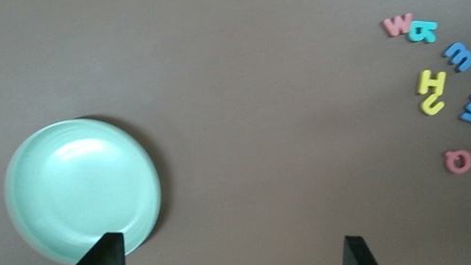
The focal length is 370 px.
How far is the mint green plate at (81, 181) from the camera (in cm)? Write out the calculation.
Real span ≈ 20.4 cm
Opposite edges: (7, 204), (157, 175)
Apparent span = √((157 - 7)² + (204 - 175)²) = 153 px
Distance = focal length × real span / apparent span = 370 × 20.4 / 153 = 49.3 cm
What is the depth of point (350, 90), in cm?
49.0
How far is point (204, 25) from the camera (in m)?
0.48
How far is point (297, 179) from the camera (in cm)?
50.5
